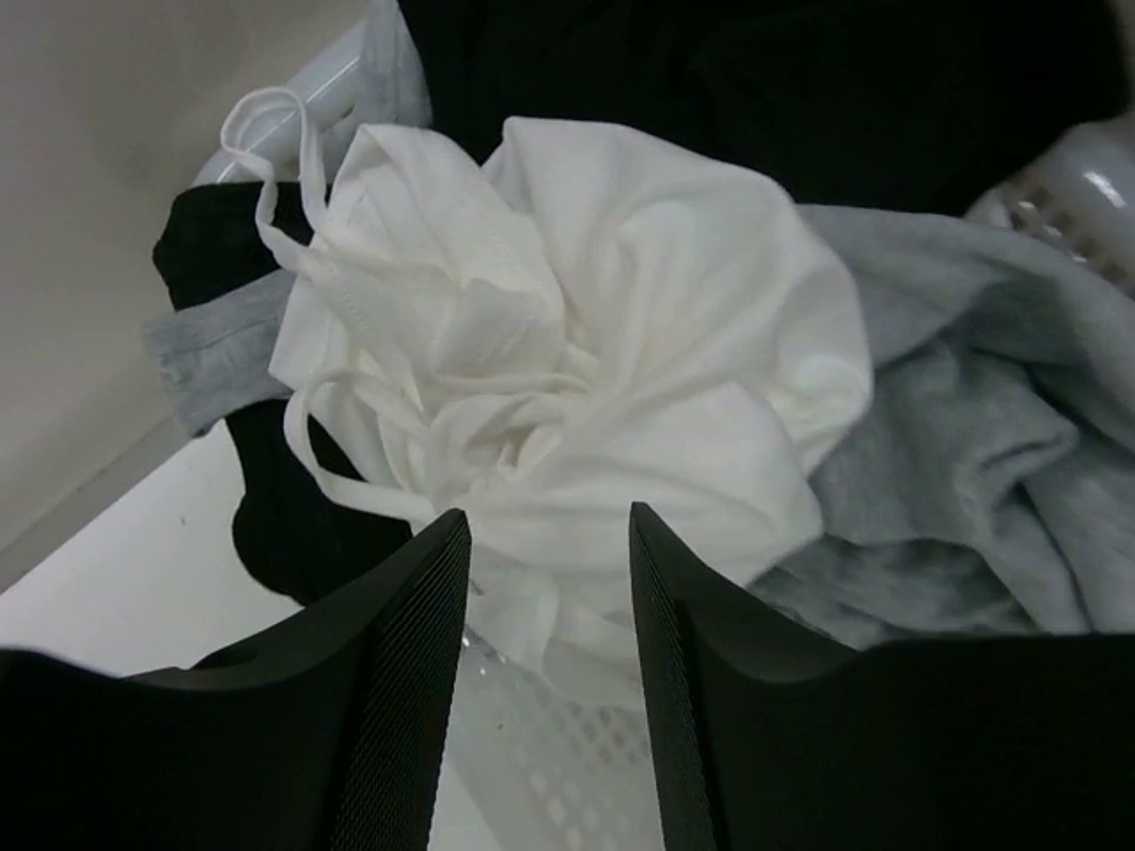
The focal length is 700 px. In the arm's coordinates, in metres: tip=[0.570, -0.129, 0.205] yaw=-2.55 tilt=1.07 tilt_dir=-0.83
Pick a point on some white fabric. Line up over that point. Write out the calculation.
White fabric: pixel (573, 328)
Going straight down, the gripper lands at: (582, 527)
Gap right in the image ≈ 0.000 m
Gap up in the image ≈ 0.050 m
Image right, in the arm's axes = (cos(yaw), sin(yaw)) = (cos(-2.55), sin(-2.55)) = (-0.830, -0.558)
Image up, in the arm's axes = (-sin(yaw), cos(yaw)) = (0.558, -0.830)
Move = gap right × image right + gap up × image up = 0.000 × (-0.830, -0.558) + 0.050 × (0.558, -0.830) = (0.028, -0.042) m
Goal = tip + move = (0.570, -0.129) + (0.028, -0.042) = (0.598, -0.171) m
Distance to move = √(0.028² + (-0.042)²) = 0.050 m
Already lined up (within 0.02 m)? 0.050 ≥ 0.02, so no
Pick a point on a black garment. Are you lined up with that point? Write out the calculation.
Black garment: pixel (892, 105)
Going straight down, the gripper lands at: (582, 527)
Gap right in the image ≈ 0.083 m
Gap up in the image ≈ 0.103 m
Image right, in the arm's axes = (cos(yaw), sin(yaw)) = (cos(-2.55), sin(-2.55)) = (-0.830, -0.558)
Image up, in the arm's axes = (-sin(yaw), cos(yaw)) = (0.558, -0.830)
Move = gap right × image right + gap up × image up = 0.083 × (-0.830, -0.558) + 0.103 × (0.558, -0.830) = (-0.011, -0.132) m
Goal = tip + move = (0.570, -0.129) + (-0.011, -0.132) = (0.559, -0.261) m
Distance to move = √((-0.011)² + (-0.132)²) = 0.132 m
Lined up (within 0.02 m)? 0.132 ≥ 0.02, so no
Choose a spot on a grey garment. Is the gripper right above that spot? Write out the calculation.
Grey garment: pixel (210, 350)
Going straight down, the gripper lands at: (582, 527)
Gap right in the image ≈ -0.140 m
Gap up in the image ≈ 0.066 m
Image right, in the arm's axes = (cos(yaw), sin(yaw)) = (cos(-2.55), sin(-2.55)) = (-0.830, -0.558)
Image up, in the arm's axes = (-sin(yaw), cos(yaw)) = (0.558, -0.830)
Move = gap right × image right + gap up × image up = -0.140 × (-0.830, -0.558) + 0.066 × (0.558, -0.830) = (0.153, 0.023) m
Goal = tip + move = (0.570, -0.129) + (0.153, 0.023) = (0.723, -0.106) m
Distance to move = √(0.153² + 0.023²) = 0.155 m
Lined up (within 0.02 m)? 0.155 ≥ 0.02, so no
